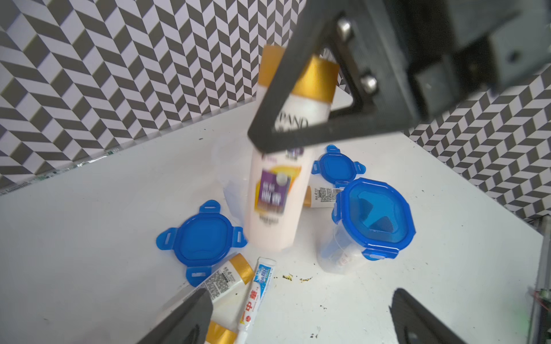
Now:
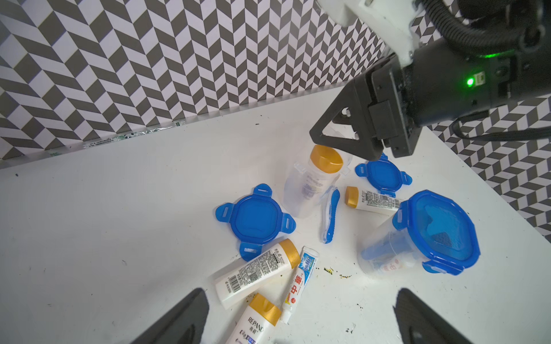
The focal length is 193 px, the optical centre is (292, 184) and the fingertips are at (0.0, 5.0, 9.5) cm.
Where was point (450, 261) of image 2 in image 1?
[384, 246]
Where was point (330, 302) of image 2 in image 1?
[291, 310]
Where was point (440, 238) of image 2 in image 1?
[381, 223]
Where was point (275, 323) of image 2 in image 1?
out of view
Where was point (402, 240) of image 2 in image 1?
[342, 233]
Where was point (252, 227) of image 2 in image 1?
[200, 249]
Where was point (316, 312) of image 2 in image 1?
[277, 324]
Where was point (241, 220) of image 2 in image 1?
[187, 243]
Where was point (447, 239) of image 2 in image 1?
[388, 223]
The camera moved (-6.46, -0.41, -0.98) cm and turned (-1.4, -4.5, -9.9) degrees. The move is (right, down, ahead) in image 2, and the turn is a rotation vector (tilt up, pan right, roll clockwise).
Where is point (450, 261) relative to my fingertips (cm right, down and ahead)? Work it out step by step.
Match in image 1: (384, 246)
Lens distortion: small
With the camera's turn undone = (384, 246) rotated by (1.4, 4.5, 9.9) degrees = (390, 260)
Parallax in x = 390 - 450 = -60 px
Pixels from centre = 390 - 292 = 98 px
Depth = (focal length × move right - pixels from centre × move ahead) / parallax = (193 × (-6.46) - 98 × (-0.98)) / (-60) = (-1246.78 - (-96.04)) / (-60) = -1150.74 / (-60) = 19.2 cm
Right of the camera ≈ 15.7 cm
Down from the camera ≈ 7.1 cm
From the fingertips = (right, down, depth) - fingertips = (15.7, 7.1, 19.2) - (0.0, 5.0, 9.5) = (15.7, 2.1, 9.7) cm
Would closing now pinch that exact spot? no
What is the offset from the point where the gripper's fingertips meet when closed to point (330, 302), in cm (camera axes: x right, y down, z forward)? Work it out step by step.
Match in image 1: (291, 310)
Lens distortion: small
With the camera's turn undone = (291, 310) rotated by (1.4, 4.5, 9.9) degrees = (285, 302)
Parallax in x = 285 - 330 = -45 px
Pixels from centre = 285 - 292 = -7 px
Depth = (focal length × move right - pixels from centre × move ahead) / parallax = (193 × (-6.46) - (-7) × (-0.98)) / (-45) = (-1246.78 - 6.86) / (-45) = -1253.64 / (-45) = 27.9 cm
Right of the camera ≈ 5.5 cm
Down from the camera ≈ 15.9 cm
From the fingertips = (right, down, depth) - fingertips = (5.5, 15.9, 27.9) - (0.0, 5.0, 9.5) = (5.5, 10.9, 18.4) cm
Would closing now pinch that exact spot? no
